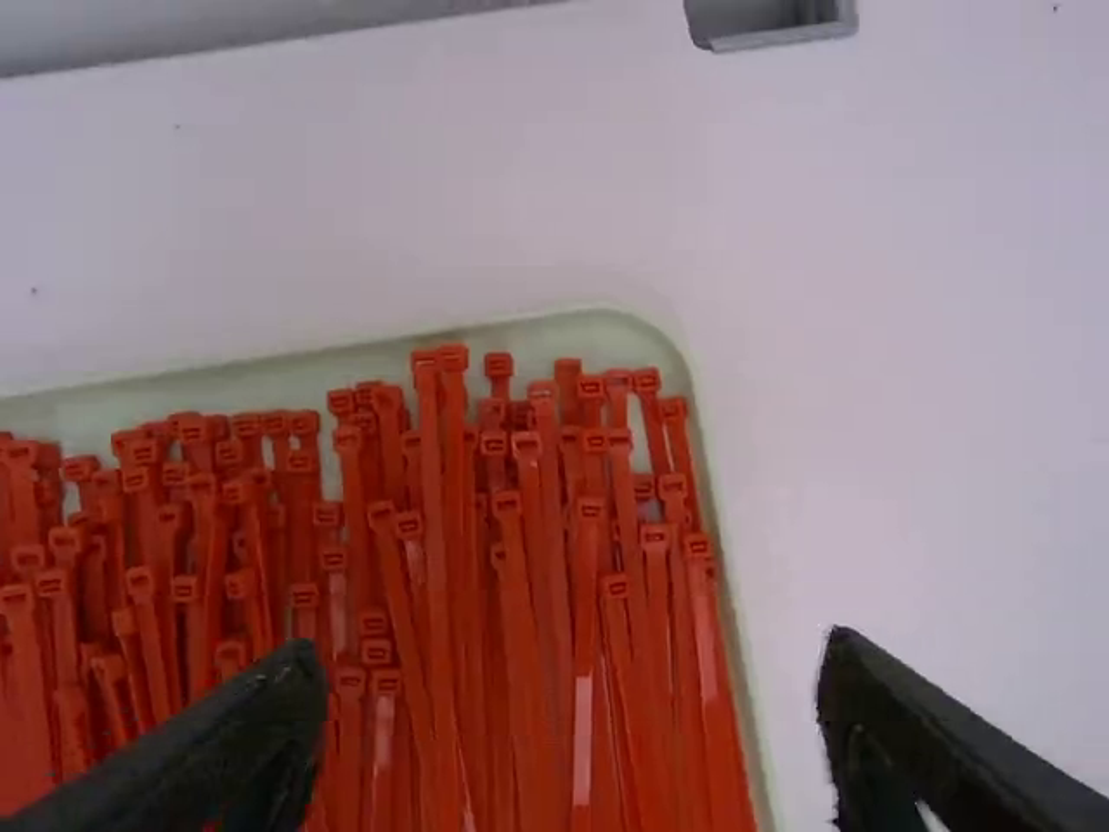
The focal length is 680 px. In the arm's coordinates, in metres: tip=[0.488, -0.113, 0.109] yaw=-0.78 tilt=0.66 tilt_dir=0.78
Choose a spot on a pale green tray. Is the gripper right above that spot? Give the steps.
Pale green tray: at (572, 323)
Going straight down, the gripper lands at: (568, 610)
Gap right in the picture ≈ 0.003 m
Gap up in the picture ≈ 0.095 m
Picture right, in the arm's axes = (cos(yaw), sin(yaw)) = (cos(-0.78), sin(-0.78)) = (0.711, -0.703)
Picture up, in the arm's axes = (-sin(yaw), cos(yaw)) = (0.703, 0.711)
Move = gap right × picture right + gap up × picture up = 0.003 × (0.711, -0.703) + 0.095 × (0.703, 0.711) = (0.069, 0.065) m
New position = tip + move = (0.488, -0.113) + (0.069, 0.065) = (0.557, -0.048) m
Length of the move = √(0.069² + 0.065²) = 0.095 m
Lined up (within 0.02 m)? 0.095 ≥ 0.02, so no
